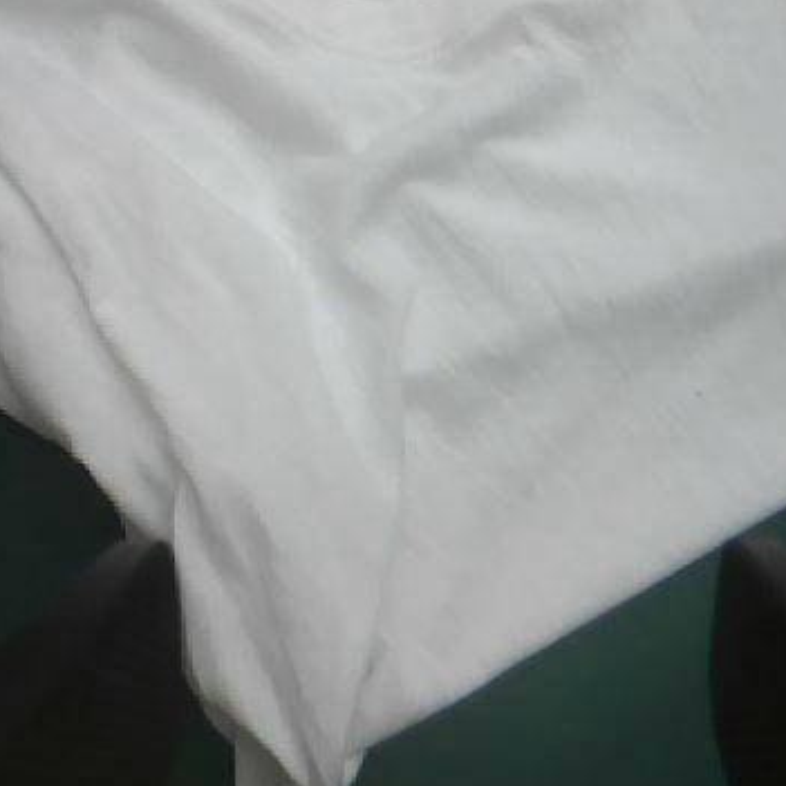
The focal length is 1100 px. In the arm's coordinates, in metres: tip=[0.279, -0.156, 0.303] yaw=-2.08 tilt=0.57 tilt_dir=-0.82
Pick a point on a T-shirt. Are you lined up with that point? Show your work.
T-shirt: at (457, 225)
Going straight down, the gripper lands at: (318, 561)
Gap right in the picture ≈ 0.047 m
Gap up in the picture ≈ 0.106 m
Picture right, in the arm's axes = (cos(yaw), sin(yaw)) = (cos(-2.08), sin(-2.08)) = (-0.487, -0.873)
Picture up, in the arm's axes = (-sin(yaw), cos(yaw)) = (0.873, -0.487)
Move = gap right × picture right + gap up × picture up = 0.047 × (-0.487, -0.873) + 0.106 × (0.873, -0.487) = (0.070, -0.093) m
Target = tip + move = (0.279, -0.156) + (0.070, -0.093) = (0.349, -0.249) m
Distance to move = √(0.070² + (-0.093)²) = 0.116 m
Lined up (within 0.02 m)? 0.116 ≥ 0.02, so no
